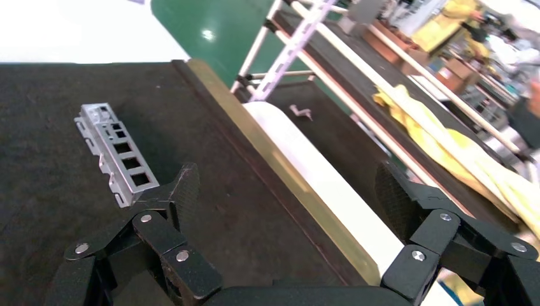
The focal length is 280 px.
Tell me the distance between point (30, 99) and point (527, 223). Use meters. 1.005
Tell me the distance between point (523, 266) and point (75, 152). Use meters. 0.348
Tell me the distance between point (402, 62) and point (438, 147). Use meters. 0.791
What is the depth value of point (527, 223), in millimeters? 683
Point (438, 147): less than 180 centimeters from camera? yes
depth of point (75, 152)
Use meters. 0.286
